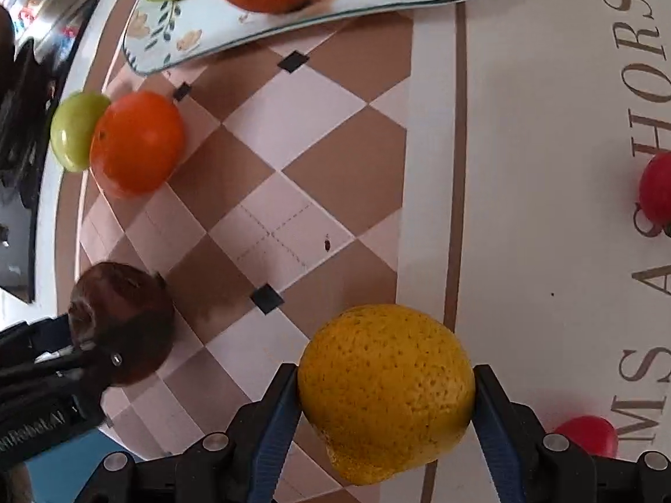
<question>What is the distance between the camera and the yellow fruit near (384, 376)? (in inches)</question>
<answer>Looks like 3.4in.</answer>
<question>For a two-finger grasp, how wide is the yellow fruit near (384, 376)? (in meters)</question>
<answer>Roughly 0.046m.</answer>
